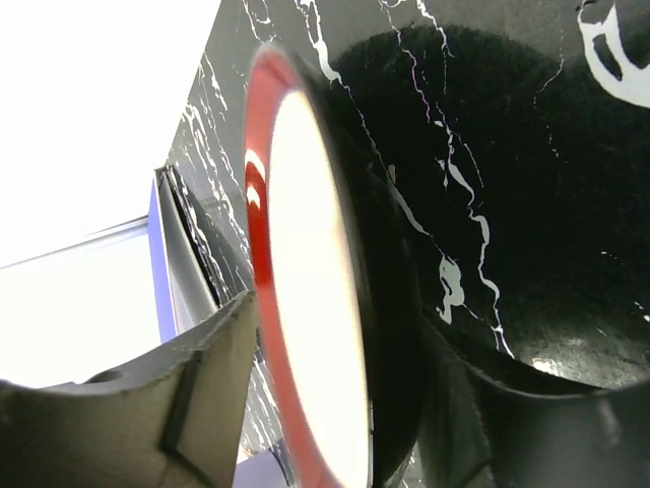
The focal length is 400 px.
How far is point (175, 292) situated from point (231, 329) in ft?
1.391

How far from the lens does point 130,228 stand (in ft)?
2.580

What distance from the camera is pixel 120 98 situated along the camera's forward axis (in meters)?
0.308

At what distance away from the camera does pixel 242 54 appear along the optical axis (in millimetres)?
233

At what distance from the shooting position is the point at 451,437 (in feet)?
0.258

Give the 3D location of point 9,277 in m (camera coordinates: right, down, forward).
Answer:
(-0.566, 0.051, 0.696)

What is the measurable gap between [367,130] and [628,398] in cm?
14.4

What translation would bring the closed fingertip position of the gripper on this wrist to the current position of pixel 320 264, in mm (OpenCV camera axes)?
(-3, -11, 57)

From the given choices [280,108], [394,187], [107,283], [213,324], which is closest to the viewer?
[213,324]

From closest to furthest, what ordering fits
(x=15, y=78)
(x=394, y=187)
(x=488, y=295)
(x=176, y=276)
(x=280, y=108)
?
(x=488, y=295)
(x=394, y=187)
(x=280, y=108)
(x=15, y=78)
(x=176, y=276)

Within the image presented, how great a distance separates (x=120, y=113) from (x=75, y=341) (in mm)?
573

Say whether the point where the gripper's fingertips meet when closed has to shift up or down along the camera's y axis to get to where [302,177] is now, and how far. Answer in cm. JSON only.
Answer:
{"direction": "up", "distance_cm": 5.5}

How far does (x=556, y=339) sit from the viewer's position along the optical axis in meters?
0.125

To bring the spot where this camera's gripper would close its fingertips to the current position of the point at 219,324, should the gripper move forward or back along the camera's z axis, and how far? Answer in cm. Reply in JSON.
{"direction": "back", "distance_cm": 4.1}

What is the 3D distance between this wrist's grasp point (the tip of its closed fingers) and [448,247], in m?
0.051

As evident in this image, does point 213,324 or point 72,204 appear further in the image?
point 72,204

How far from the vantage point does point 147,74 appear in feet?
0.950

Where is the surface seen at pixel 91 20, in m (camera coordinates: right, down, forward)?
(-0.130, -0.125, 0.216)

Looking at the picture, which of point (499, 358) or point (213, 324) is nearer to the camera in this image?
point (499, 358)

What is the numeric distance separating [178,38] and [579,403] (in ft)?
0.968

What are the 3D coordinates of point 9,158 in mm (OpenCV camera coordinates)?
(-274, -77, 337)

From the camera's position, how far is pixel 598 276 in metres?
0.107

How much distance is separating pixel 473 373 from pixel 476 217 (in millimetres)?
74

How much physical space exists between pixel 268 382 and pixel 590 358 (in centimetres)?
38.0

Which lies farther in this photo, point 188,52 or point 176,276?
point 176,276

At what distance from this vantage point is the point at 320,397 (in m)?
0.224

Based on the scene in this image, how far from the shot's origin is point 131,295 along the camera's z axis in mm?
784
